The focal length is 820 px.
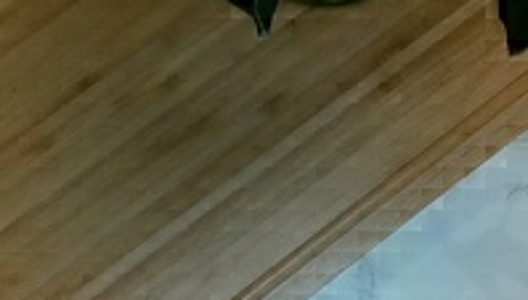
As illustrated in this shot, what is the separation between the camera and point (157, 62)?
45.9 centimetres

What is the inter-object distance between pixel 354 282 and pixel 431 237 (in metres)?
0.049

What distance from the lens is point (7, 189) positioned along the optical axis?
444mm

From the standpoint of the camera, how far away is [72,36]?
0.463 m

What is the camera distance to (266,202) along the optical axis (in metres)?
0.445

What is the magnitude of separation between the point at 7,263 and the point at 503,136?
280 mm

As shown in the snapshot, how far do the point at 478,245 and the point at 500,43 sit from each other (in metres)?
0.113

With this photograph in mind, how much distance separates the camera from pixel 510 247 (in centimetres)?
45.3

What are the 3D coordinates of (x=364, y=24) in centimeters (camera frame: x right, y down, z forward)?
(5.6, -7.0, 46.5)

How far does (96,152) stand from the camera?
0.449 meters

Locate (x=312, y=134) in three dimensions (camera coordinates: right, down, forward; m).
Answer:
(0.026, -0.009, 0.453)

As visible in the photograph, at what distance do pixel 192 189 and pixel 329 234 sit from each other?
0.079 m

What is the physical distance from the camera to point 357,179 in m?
0.450

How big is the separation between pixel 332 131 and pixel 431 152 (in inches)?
2.17

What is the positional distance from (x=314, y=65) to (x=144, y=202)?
0.122m

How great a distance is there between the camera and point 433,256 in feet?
1.481

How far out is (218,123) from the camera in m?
0.453

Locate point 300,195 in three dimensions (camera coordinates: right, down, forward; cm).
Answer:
(2.0, 2.5, 44.7)
